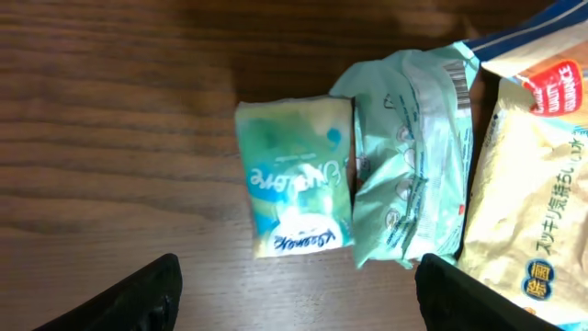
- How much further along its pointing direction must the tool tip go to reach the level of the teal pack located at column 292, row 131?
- 1.9 in
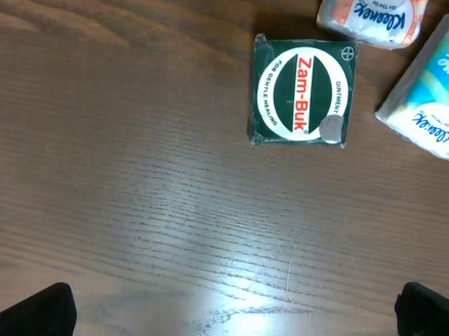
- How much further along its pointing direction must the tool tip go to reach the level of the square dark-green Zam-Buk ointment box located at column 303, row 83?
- 5.4 in
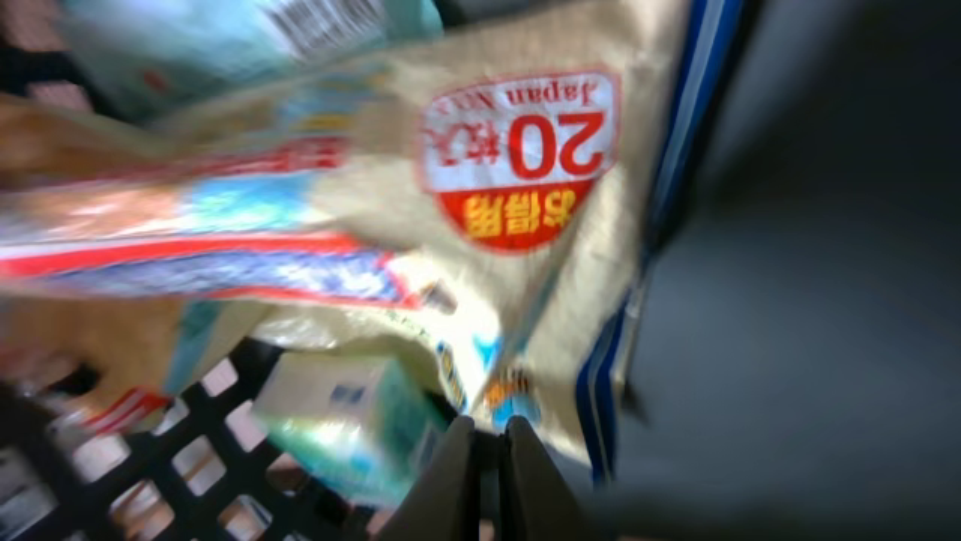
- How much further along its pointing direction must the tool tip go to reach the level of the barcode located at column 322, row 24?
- 2.2 in
